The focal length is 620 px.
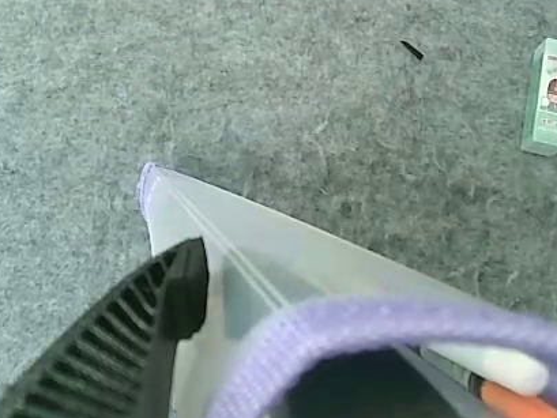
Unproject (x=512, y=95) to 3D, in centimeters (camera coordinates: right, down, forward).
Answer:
(10.5, -5.1, 28.1)

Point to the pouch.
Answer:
(279, 274)

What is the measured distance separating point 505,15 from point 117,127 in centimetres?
18.0

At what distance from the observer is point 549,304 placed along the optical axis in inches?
11.47

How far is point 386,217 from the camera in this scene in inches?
10.91

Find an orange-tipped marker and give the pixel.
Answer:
(503, 399)

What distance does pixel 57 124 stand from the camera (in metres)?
0.26

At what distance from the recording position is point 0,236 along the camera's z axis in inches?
10.20

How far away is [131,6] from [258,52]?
0.06 metres

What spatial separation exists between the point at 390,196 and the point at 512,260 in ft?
0.21

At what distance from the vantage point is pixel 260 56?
0.27 metres

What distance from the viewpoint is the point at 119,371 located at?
93mm

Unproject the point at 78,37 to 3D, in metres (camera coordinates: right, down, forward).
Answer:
(-0.086, -0.073, 0.257)

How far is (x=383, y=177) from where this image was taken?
0.905 feet

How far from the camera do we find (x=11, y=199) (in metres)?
0.26

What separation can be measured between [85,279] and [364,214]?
124 millimetres
